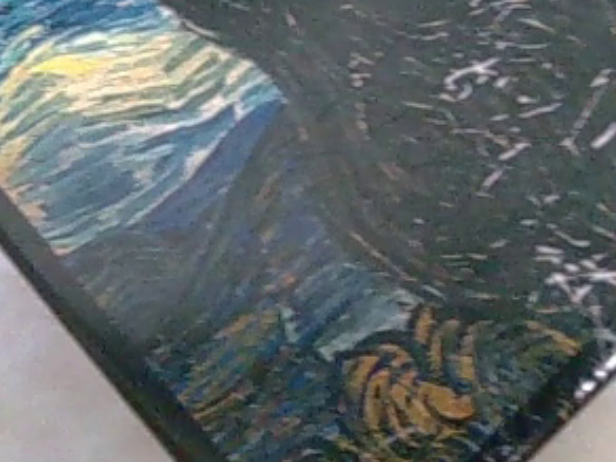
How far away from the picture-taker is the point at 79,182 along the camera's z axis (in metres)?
0.108

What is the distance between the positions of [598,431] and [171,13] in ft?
0.393

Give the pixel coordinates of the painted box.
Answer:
(414, 102)

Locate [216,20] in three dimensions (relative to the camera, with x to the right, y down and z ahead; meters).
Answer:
(-0.012, -0.028, 0.110)

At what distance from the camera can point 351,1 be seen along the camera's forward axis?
0.109 meters

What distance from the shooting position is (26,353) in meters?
0.192

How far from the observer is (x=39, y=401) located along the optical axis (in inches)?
7.46

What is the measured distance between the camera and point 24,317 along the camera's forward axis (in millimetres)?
194

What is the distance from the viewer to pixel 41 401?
18.9 centimetres

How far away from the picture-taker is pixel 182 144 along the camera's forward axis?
107 millimetres

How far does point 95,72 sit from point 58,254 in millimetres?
25

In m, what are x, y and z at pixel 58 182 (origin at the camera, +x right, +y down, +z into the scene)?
(-0.033, -0.006, 0.108)

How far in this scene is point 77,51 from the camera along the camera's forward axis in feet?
0.365

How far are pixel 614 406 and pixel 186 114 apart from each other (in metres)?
0.113
